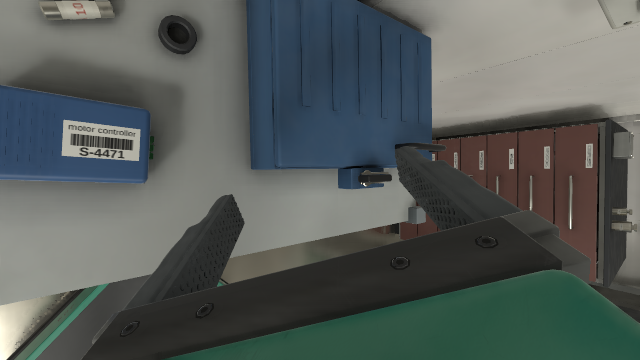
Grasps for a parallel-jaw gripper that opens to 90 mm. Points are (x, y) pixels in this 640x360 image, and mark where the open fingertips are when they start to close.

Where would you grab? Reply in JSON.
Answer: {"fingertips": [[147, 19], [203, 54]]}

